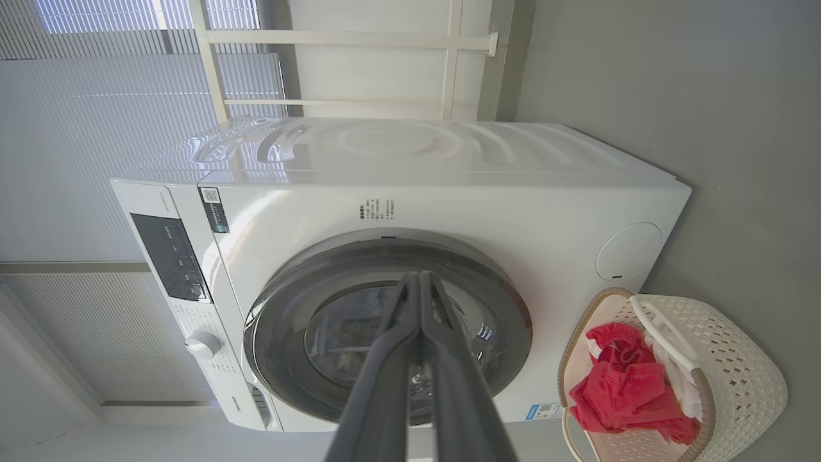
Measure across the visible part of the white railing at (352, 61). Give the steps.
True size ≈ 73.7 cm
Opposite edges: (202, 61), (456, 61)
Size in pixels = 456 - 202 = 254 px
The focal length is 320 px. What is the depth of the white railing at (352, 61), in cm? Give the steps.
Distance from the camera = focal length · true size / size in pixels = 320 · 73.7 / 254 = 92.9 cm
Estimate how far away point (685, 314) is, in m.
0.339
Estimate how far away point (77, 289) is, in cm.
130.1
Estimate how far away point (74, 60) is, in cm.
91.5
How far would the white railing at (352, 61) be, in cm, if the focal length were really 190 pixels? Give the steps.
Distance from the camera = focal length · true size / size in pixels = 190 · 73.7 / 254 = 55.1 cm
